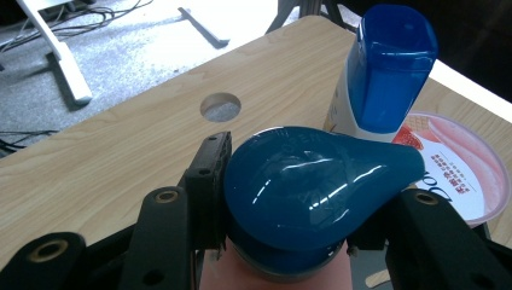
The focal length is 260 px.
The range from the camera to the teal-capped bottle located at column 313, row 187 is 0.07 m.
To grasp the teal-capped bottle located at column 313, row 187, the gripper must open about 0.05 m.
